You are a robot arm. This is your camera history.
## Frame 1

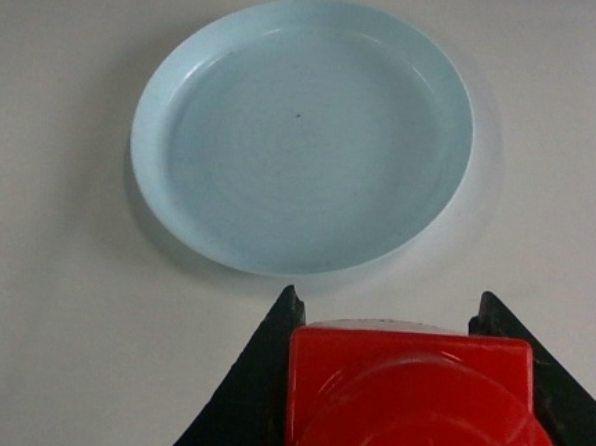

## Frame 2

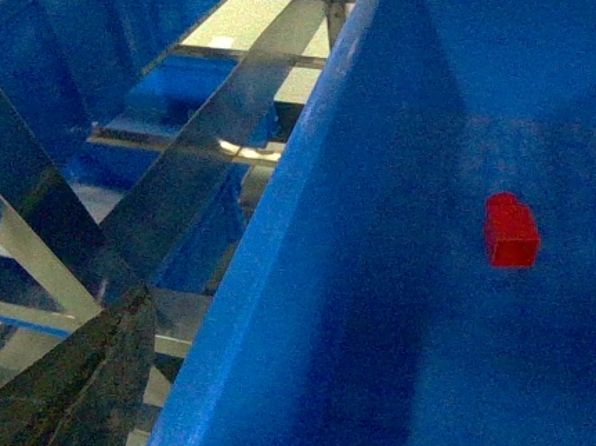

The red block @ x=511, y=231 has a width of 4.0 cm.
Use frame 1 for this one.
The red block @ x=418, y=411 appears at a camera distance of 6.3 cm.
